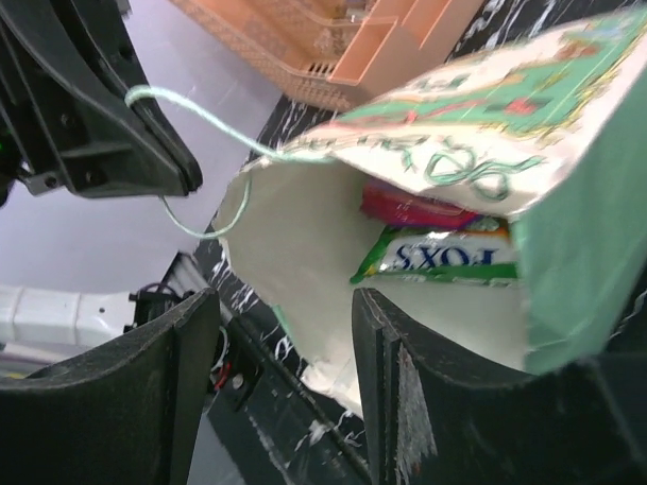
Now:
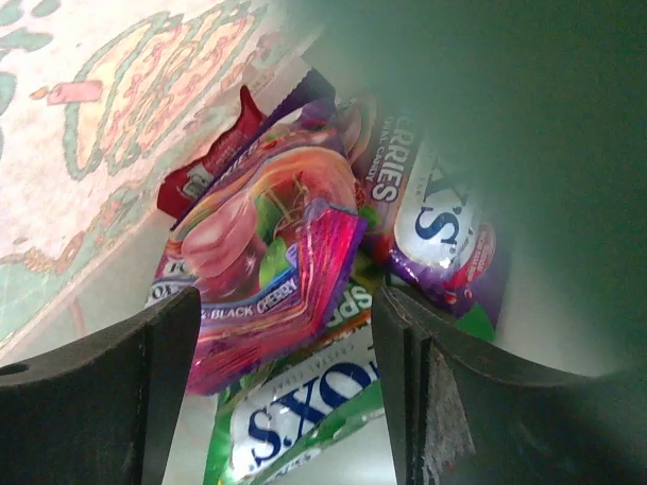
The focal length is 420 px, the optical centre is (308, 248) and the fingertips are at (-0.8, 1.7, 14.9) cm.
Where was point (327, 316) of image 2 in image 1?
[468, 223]
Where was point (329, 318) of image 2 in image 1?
[469, 224]
